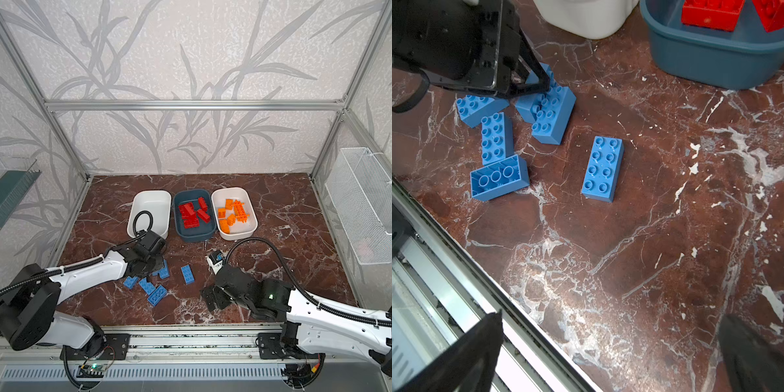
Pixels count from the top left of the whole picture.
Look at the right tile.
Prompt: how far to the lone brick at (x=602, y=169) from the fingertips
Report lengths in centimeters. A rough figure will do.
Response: 16 cm.

